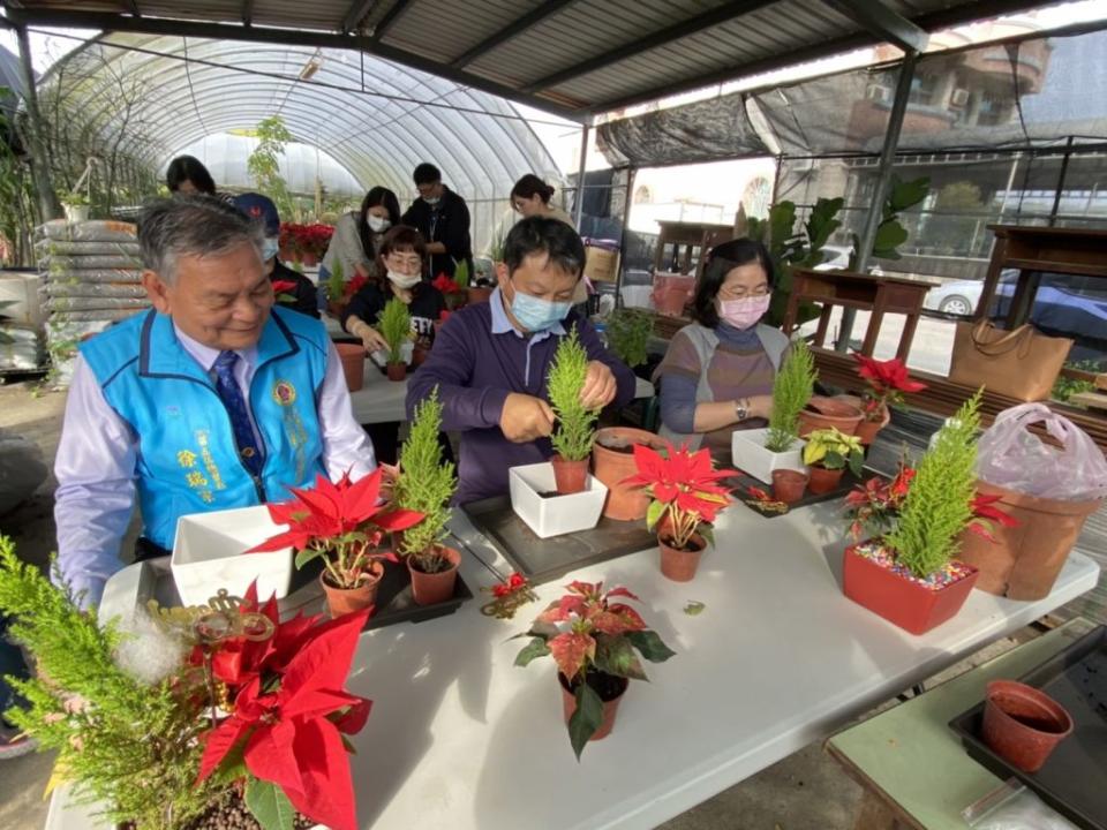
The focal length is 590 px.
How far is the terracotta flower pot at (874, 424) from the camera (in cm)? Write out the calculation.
Opposite edges: (888, 407), (861, 443)
True size ~ 14.7 cm
Size in pixels = sqrt((888 - 861)**2 + (443 - 407)**2) = 45 px
Distance = focal length * true size / size in pixels = 590 * 14.7 / 45 = 192.7 cm
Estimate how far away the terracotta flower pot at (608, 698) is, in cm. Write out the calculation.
Opposite edges: (559, 682), (629, 682)
True size ~ 9.9 cm
Size in pixels = 629 - 559 = 70 px
Distance = focal length * true size / size in pixels = 590 * 9.9 / 70 = 83.4 cm
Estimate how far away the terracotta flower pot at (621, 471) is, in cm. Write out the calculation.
Opposite edges: (627, 426), (627, 521)
True size ~ 22.8 cm
Size in pixels = 521 - 426 = 95 px
Distance = focal length * true size / size in pixels = 590 * 22.8 / 95 = 141.6 cm
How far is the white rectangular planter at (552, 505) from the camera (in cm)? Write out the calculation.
Opposite edges: (509, 493), (607, 493)
True size ~ 22.6 cm
Size in pixels = 607 - 509 = 98 px
Distance = focal length * true size / size in pixels = 590 * 22.6 / 98 = 136.1 cm
